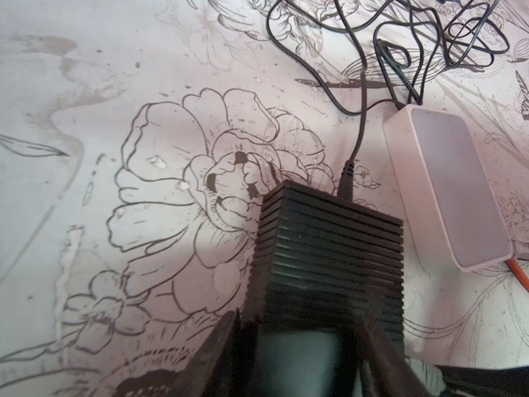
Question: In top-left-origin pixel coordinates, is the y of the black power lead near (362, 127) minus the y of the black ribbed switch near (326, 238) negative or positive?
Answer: negative

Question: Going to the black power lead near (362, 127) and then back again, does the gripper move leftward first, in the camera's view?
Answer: no

